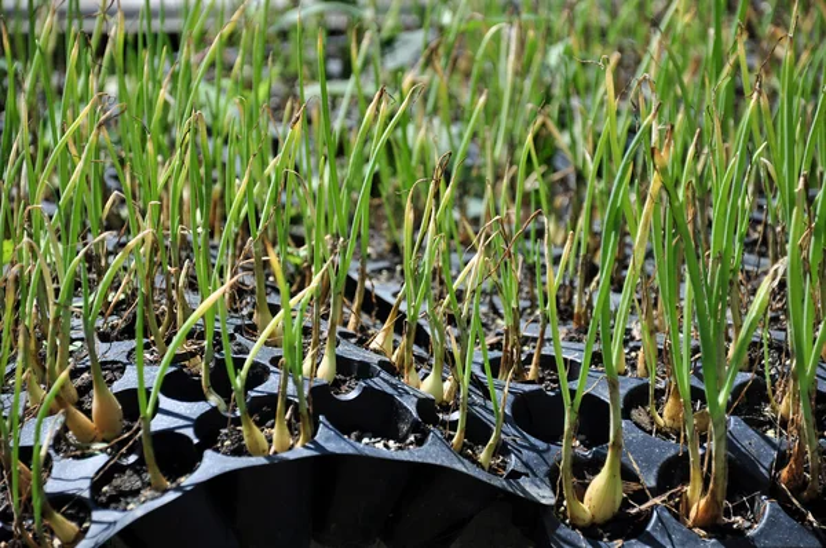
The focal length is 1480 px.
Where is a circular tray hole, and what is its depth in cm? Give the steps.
Location: (230, 427)
Edges: (197, 437), (314, 409)
Span in pixels = √((314 - 197)² + (437 - 409)²) = 120 px
Real span ≈ 4.1 cm
Depth = focal length · real span / span in pixels = 1480 · 4.1 / 120 = 50.6 cm
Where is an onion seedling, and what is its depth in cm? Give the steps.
Location: (713, 324)
Edges: (705, 526), (750, 109)
Span in pixels = √((750 - 705)² + (526 - 109)²) = 419 px
Real span ≈ 12.9 cm
Depth = focal length · real span / span in pixels = 1480 · 12.9 / 419 = 45.6 cm
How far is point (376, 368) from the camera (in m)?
0.54
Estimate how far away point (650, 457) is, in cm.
50.4
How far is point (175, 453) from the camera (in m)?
0.49
